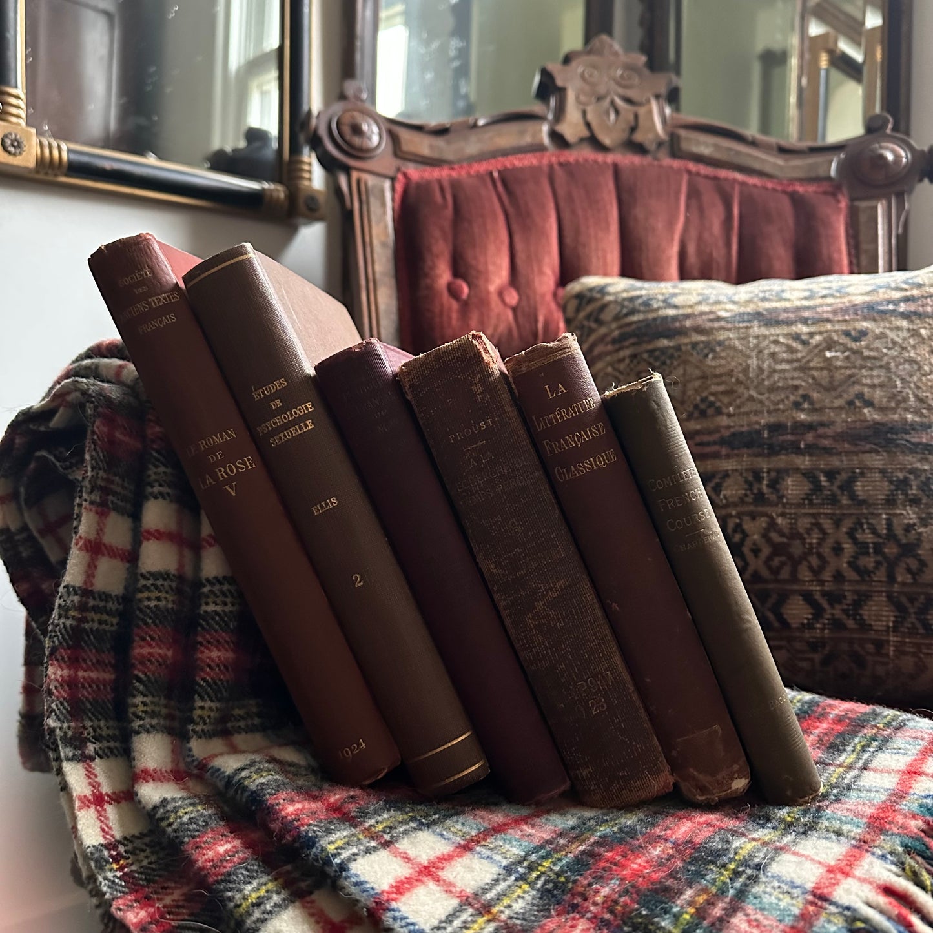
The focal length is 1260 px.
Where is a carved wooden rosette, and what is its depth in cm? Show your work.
Location: (606, 97)
Opposite edges: (539, 80), (668, 114)
Span in pixels = √((668 − 539)² + (114 − 80)²) = 133 px
True span ≈ 10.3 cm
Distance = focal length × true span ÷ span in pixels = 1260 × 10.3 ÷ 133 = 97.6 cm
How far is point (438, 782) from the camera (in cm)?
47.4
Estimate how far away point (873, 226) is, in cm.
95.4
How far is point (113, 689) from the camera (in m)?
0.497
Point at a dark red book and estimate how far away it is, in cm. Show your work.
Location: (438, 566)
Opposite edges: (345, 350), (543, 798)
Span in pixels = √((543 − 345)² + (798 − 350)²) = 490 px
True span ≈ 18.8 cm
Distance = focal length × true span ÷ span in pixels = 1260 × 18.8 ÷ 490 = 48.3 cm
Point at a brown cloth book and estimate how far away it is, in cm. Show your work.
Location: (241, 505)
Opposite edges: (119, 241), (369, 782)
Span in pixels = √((369 − 119)² + (782 − 241)²) = 596 px
True span ≈ 22.9 cm
Distance = focal length × true span ÷ span in pixels = 1260 × 22.9 ÷ 596 = 48.4 cm
